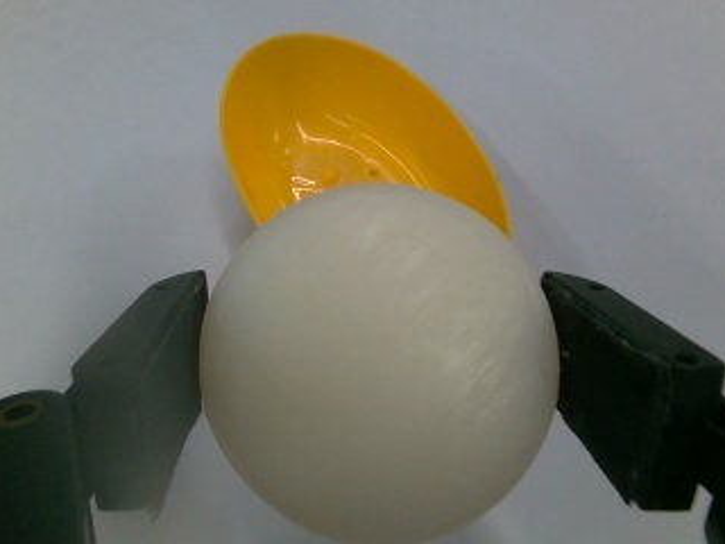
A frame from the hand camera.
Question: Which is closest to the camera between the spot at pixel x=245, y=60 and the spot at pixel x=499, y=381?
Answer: The spot at pixel x=499, y=381

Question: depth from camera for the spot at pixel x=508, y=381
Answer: 3 in

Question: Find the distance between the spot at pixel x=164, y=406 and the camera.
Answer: 3 in

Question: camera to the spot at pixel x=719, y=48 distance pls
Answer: 10 in

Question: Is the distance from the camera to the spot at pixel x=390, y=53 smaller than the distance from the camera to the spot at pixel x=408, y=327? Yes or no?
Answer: No

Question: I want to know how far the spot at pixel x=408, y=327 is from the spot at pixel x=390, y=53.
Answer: 8 in

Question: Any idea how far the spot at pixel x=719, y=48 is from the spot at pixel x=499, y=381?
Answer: 10 in

